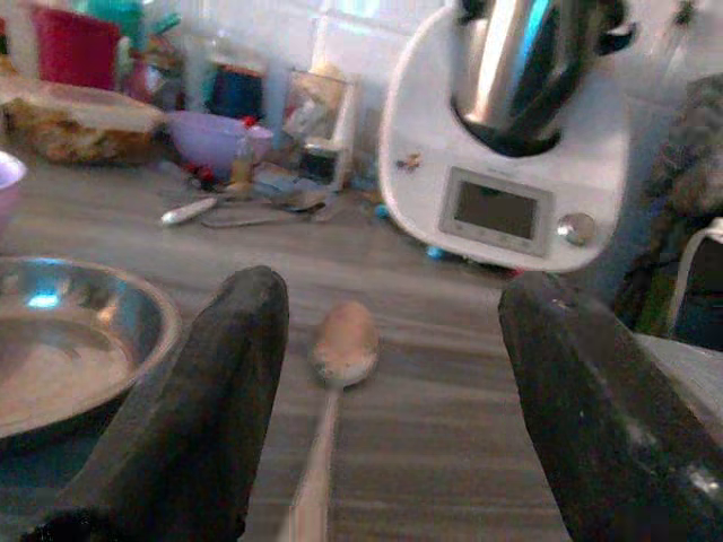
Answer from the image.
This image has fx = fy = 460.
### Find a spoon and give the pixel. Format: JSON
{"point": [338, 351]}

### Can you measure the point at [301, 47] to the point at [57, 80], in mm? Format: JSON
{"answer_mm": 341}

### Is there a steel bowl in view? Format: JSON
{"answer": true}

